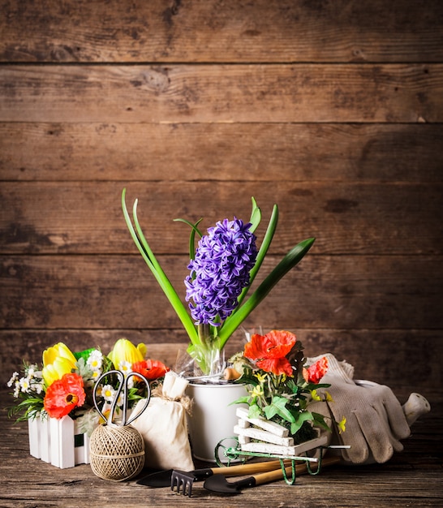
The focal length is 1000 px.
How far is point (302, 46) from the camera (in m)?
1.860
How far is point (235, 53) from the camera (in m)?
1.859
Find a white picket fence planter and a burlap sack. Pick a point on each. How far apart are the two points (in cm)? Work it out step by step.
White picket fence planter: pixel (58, 441), depth ~ 138.2 cm
Burlap sack: pixel (165, 426), depth ~ 136.2 cm
Difference in the image plane ~ 15.2 cm
Depth difference = 138.2 - 136.2 = 2.0 cm
Straight-line distance = sqrt(difference in the image plane**2 + depth difference**2) = sqrt(15.2**2 + 2.0**2) = 15.3 cm
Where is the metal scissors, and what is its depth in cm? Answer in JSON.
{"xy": [118, 394], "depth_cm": 131.9}
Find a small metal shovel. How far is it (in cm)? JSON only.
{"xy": [256, 480], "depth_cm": 131.0}
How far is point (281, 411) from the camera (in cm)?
130.4
